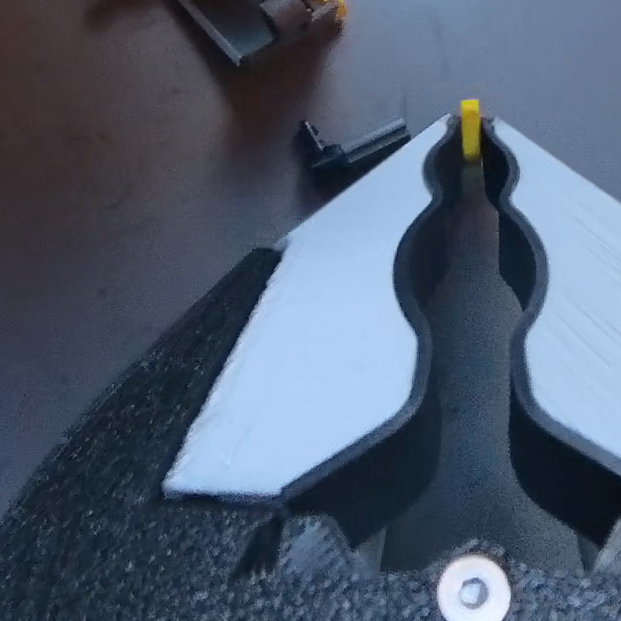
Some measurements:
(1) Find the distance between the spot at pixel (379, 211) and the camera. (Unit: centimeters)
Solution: The depth is 10.3 cm.
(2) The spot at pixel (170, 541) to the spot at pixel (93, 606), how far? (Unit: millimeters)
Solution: About 7 mm.
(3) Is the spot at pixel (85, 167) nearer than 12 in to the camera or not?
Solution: Yes.
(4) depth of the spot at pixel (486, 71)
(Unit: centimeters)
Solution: The spot at pixel (486, 71) sits about 14.6 cm away.
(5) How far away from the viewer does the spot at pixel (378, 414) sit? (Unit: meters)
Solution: Close to 0.074 m.
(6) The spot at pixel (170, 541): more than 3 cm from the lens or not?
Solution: Yes.
